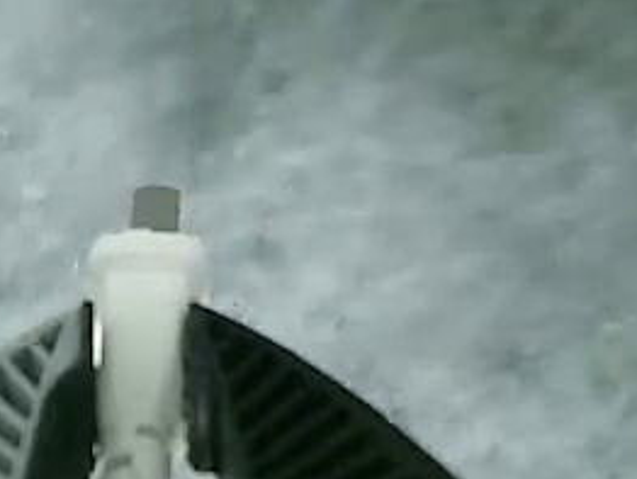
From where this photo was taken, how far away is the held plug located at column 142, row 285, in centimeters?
12.8 cm

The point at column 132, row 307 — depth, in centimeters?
12.7 cm

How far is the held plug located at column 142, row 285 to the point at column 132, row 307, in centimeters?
0.3 cm

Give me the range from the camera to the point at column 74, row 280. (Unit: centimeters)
17.7 cm

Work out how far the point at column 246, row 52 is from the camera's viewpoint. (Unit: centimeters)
16.6 cm

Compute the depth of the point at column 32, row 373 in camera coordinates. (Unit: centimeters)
11.4 cm

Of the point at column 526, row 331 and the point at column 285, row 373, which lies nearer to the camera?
the point at column 285, row 373

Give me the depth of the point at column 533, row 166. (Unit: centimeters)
17.3 cm

